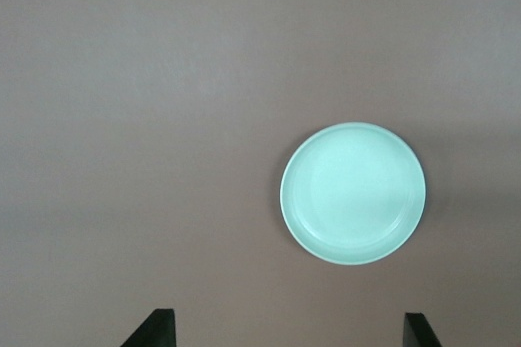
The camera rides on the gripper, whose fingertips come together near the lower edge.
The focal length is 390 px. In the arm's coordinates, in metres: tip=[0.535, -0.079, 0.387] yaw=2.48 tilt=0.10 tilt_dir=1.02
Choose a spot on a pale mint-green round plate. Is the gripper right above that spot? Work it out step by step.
Pale mint-green round plate: at (353, 185)
Going straight down, the gripper lands at: (304, 177)
Offset right in the image ≈ 0.069 m
Offset up in the image ≈ -0.014 m
Image right, in the arm's axes = (cos(yaw), sin(yaw)) = (cos(2.48), sin(2.48)) = (-0.789, 0.614)
Image up, in the arm's axes = (-sin(yaw), cos(yaw)) = (-0.614, -0.789)
Move = offset right × image right + offset up × image up = 0.069 × (-0.789, 0.614) + (-0.014) × (-0.614, -0.789) = (-0.046, 0.053) m
Goal = tip + move = (0.535, -0.079) + (-0.046, 0.053) = (0.489, -0.026) m
Distance to move = √((-0.046)² + 0.053²) = 0.070 m
Lined up (within 0.02 m)? 0.070 ≥ 0.02, so no
